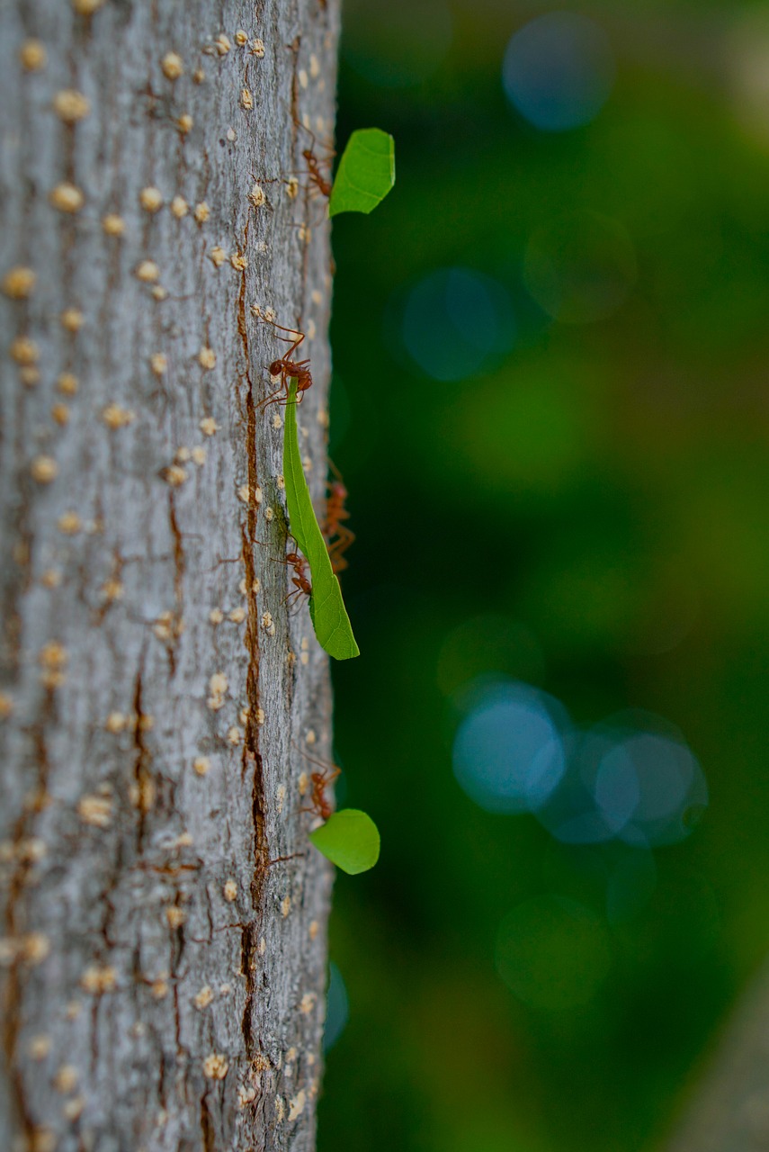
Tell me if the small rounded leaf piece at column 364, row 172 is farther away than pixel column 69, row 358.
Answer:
yes
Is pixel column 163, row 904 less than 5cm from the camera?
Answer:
no
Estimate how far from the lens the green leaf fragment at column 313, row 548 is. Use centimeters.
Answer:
Maybe 9.0cm.
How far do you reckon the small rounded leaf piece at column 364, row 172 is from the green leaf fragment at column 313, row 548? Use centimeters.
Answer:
Straight line: 3.4cm.
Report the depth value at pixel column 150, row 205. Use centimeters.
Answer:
Maybe 7.7cm.
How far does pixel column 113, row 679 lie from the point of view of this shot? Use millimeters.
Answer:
That's 77mm.
